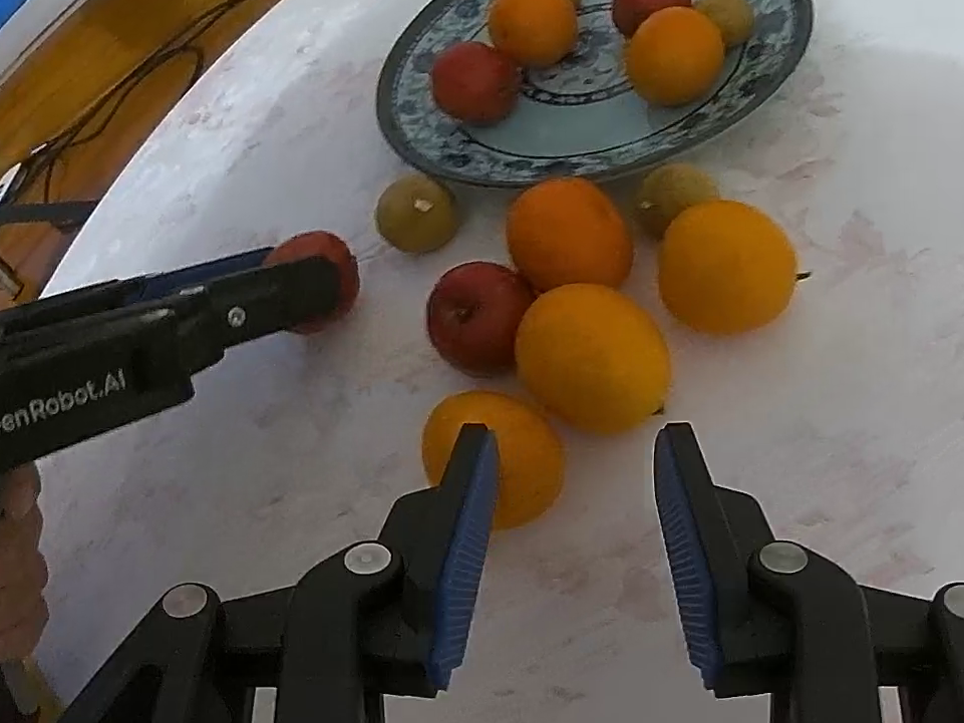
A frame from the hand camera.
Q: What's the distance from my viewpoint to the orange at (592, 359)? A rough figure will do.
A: Approximately 14 cm
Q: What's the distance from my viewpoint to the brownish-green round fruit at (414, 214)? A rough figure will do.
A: Approximately 19 cm
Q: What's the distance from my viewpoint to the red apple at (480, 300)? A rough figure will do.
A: Approximately 16 cm
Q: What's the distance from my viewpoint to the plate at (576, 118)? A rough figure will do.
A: Approximately 22 cm
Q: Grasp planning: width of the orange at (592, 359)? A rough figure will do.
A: Approximately 4 cm
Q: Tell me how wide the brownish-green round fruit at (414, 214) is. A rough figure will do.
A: Approximately 3 cm
